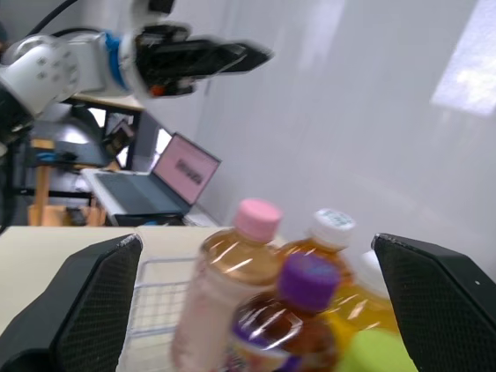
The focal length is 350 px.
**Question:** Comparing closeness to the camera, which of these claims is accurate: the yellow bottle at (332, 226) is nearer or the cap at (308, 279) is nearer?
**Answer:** The cap is nearer.

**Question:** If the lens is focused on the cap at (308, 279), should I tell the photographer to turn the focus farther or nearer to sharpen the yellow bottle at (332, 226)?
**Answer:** Farther.

